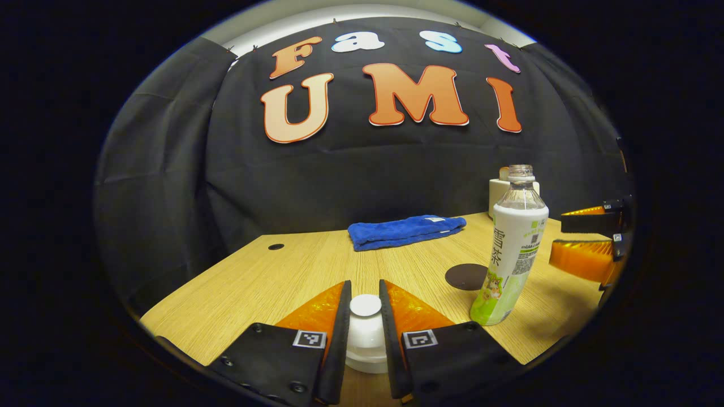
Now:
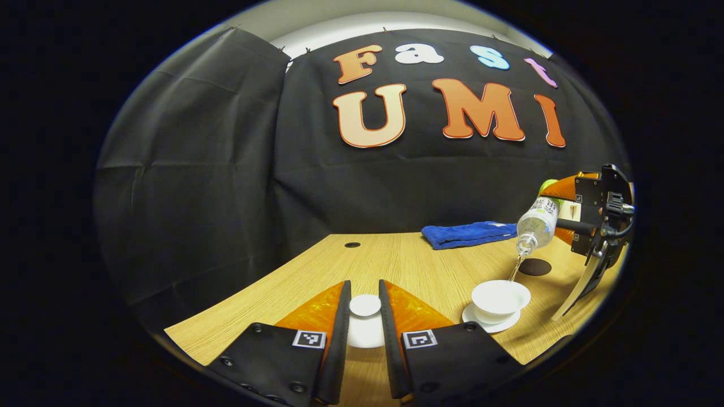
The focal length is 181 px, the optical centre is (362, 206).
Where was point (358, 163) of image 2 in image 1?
[282, 160]
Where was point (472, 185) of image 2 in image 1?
[403, 176]
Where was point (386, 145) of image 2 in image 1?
[308, 138]
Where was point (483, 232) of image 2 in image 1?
[415, 229]
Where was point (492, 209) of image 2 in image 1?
[431, 201]
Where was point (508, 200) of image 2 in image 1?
[450, 191]
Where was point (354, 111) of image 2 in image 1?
[280, 105]
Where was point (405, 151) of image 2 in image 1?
[328, 143]
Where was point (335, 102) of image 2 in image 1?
[262, 97]
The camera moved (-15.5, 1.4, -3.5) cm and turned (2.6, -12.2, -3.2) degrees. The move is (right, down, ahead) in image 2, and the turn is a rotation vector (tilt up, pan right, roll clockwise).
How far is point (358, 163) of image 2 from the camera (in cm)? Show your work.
Same point in image 1: (282, 160)
Lens distortion: too large to triangulate
Depth ~ 75.2 cm
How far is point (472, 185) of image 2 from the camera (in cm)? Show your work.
Same point in image 1: (403, 176)
Lens distortion: too large to triangulate
Depth ~ 63.6 cm
